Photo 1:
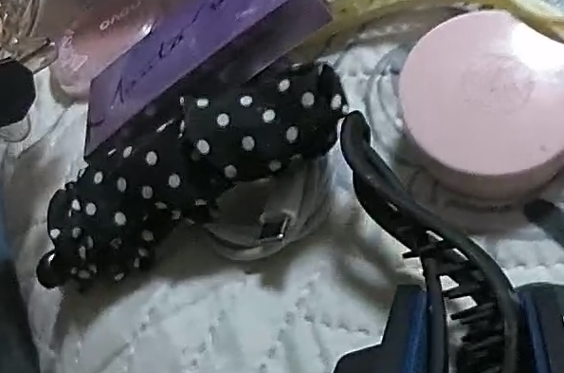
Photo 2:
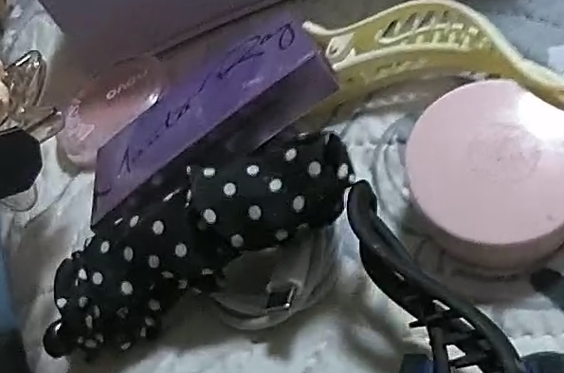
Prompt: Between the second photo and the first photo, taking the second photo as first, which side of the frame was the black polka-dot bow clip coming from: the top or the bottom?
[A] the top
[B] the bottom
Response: B

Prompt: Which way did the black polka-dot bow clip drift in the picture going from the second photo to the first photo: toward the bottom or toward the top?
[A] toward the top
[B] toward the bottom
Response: A

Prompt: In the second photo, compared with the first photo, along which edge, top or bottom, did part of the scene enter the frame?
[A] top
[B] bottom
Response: A

